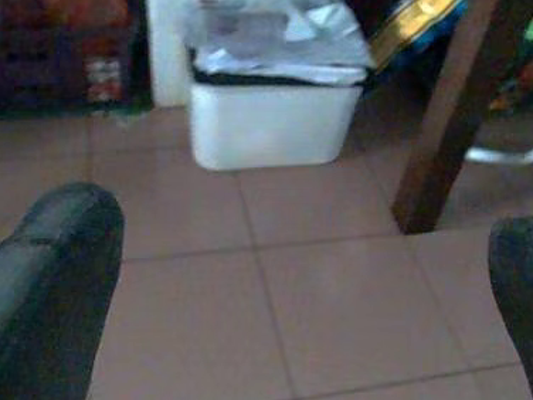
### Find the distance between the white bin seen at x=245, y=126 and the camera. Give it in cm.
98.3 cm

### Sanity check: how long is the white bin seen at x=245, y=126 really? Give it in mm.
280 mm

